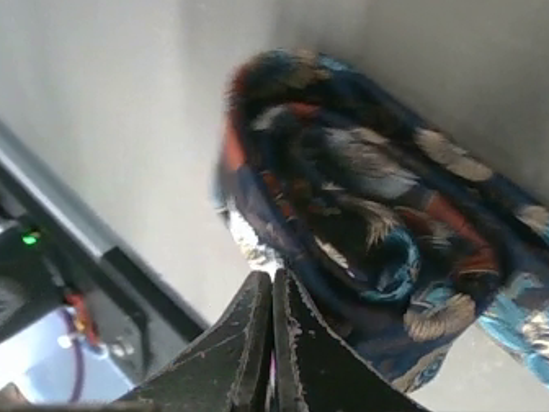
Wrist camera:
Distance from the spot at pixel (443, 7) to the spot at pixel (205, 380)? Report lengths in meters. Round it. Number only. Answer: 0.09
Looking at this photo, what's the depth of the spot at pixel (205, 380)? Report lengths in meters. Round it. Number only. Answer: 0.08
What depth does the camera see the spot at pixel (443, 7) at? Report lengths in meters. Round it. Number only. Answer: 0.14
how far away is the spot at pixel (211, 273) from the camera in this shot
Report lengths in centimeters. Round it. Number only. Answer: 29
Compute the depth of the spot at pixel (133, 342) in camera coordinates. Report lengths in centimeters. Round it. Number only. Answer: 39
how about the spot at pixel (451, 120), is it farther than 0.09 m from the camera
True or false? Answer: true
